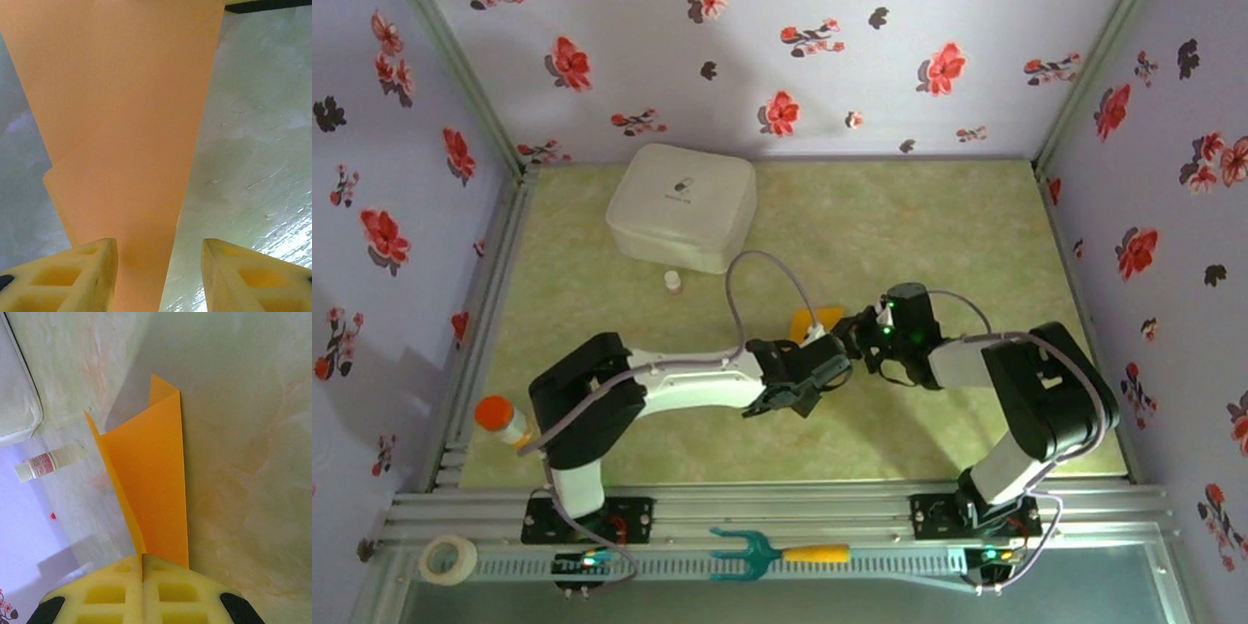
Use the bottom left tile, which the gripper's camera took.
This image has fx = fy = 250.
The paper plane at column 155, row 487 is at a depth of 11.7cm.
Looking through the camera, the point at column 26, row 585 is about 65.8cm away.
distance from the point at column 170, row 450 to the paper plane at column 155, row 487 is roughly 2.1cm
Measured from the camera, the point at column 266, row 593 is 9.9cm away.
